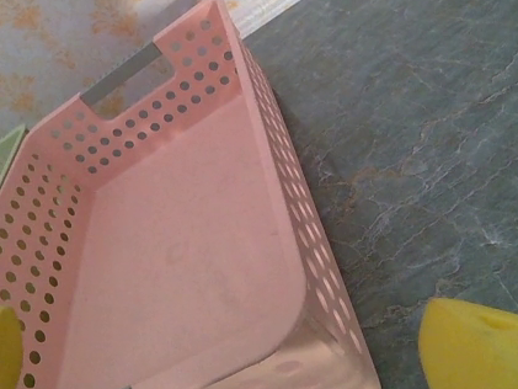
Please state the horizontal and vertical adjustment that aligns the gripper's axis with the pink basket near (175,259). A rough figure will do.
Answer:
left by 1 inch and down by 5 inches
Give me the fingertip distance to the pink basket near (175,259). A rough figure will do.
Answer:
~9 inches
